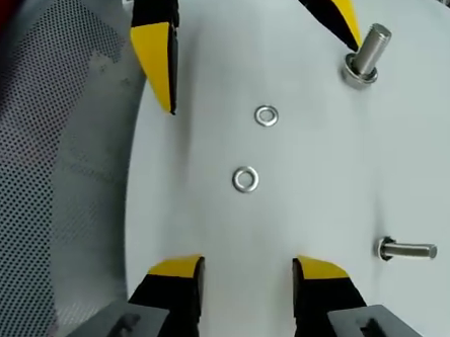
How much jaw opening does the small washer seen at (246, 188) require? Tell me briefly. 1.9 centimeters wide.
